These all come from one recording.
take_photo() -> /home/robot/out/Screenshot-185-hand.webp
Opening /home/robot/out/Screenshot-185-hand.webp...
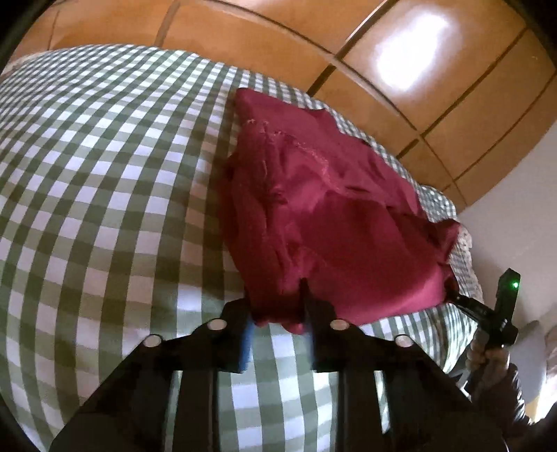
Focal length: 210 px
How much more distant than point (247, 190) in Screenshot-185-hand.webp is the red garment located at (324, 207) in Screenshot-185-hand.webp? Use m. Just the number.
0.045

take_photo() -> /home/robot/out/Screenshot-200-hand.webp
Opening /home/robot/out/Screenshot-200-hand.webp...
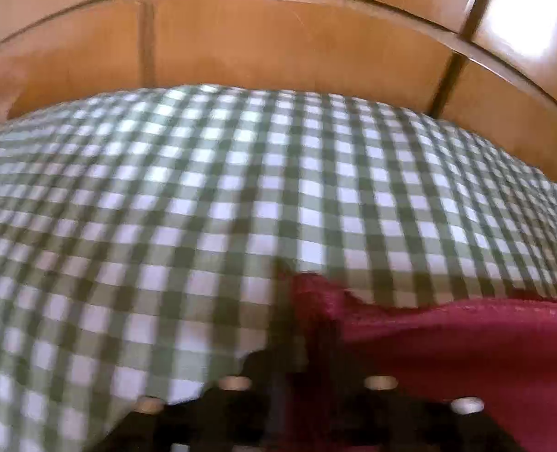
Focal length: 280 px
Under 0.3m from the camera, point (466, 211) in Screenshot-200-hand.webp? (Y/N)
Y.

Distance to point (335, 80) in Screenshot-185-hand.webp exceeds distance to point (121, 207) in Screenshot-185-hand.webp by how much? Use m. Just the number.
0.302

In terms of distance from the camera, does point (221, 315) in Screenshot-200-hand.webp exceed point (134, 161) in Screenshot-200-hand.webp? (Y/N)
N.

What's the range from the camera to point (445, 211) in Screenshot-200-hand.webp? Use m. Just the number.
0.209

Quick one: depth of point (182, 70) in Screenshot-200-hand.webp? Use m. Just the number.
0.325

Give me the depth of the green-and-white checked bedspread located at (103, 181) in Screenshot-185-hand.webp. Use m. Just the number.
0.119

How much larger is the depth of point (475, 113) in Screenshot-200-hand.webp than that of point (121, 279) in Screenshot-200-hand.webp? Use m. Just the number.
0.169

